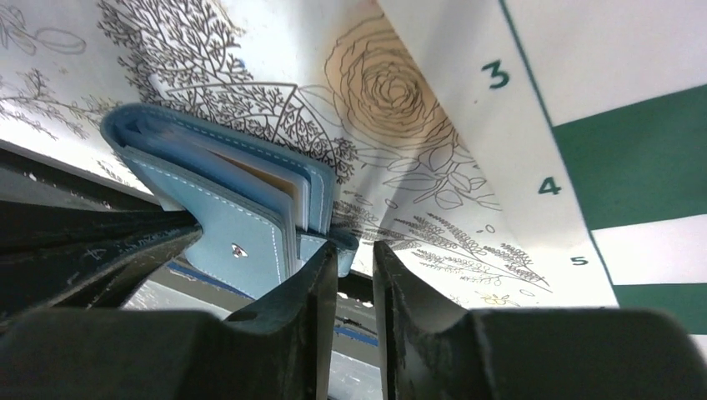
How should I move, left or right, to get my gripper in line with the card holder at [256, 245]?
left
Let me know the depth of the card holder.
0.137 m
